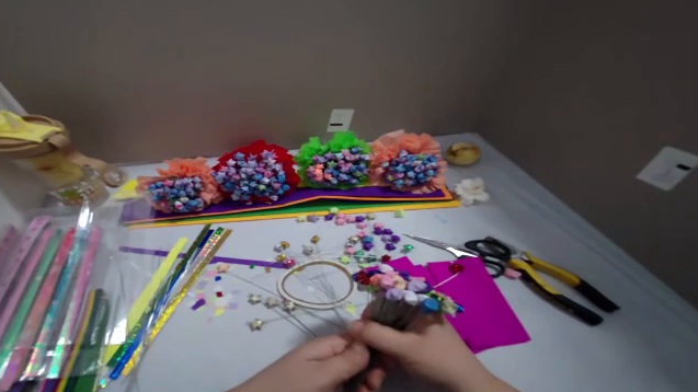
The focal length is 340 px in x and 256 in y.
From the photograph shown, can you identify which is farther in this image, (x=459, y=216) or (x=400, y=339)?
(x=459, y=216)

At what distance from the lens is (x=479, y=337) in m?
0.398

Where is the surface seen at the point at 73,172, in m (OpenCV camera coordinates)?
(-0.394, -0.045, 0.440)

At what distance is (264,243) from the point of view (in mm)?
465

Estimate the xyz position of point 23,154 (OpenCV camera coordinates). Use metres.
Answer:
(-0.396, -0.067, 0.367)

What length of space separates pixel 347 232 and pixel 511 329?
0.235 m

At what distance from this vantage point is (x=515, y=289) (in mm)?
449

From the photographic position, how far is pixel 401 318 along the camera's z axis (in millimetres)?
307

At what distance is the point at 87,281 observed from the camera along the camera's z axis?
0.378 metres

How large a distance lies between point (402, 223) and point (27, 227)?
0.541 m

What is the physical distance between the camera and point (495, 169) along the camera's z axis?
0.641m

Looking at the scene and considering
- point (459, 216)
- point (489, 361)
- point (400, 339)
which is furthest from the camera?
point (459, 216)

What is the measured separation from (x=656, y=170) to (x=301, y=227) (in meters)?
0.437

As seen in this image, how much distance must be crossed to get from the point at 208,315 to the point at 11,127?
38.3 cm

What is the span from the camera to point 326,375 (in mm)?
270

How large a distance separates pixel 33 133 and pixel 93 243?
0.198m

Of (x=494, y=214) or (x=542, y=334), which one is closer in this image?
(x=542, y=334)

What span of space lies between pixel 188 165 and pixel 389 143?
1.006ft

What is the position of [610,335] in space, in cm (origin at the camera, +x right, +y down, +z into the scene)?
(27.5, 19.9, 41.7)

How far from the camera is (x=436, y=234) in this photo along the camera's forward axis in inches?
20.23

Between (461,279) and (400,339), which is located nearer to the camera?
(400,339)

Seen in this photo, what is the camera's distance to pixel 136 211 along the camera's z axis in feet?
1.422

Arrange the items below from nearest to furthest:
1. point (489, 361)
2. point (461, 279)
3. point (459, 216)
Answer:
1. point (489, 361)
2. point (461, 279)
3. point (459, 216)
